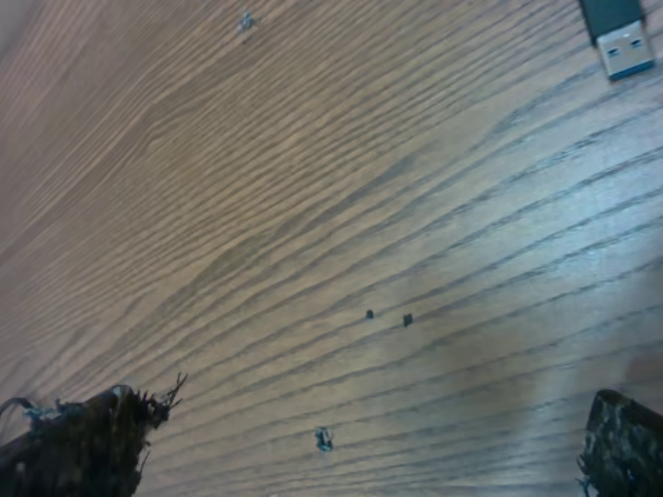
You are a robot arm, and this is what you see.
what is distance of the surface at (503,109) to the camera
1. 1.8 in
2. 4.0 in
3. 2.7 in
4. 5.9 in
4
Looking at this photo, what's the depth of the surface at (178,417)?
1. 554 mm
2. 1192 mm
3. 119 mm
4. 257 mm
4
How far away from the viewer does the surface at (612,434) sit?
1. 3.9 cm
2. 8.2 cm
2
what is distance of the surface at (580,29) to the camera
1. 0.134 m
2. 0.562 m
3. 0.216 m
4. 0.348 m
1
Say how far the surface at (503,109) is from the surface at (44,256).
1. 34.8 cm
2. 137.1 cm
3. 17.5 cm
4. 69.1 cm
1
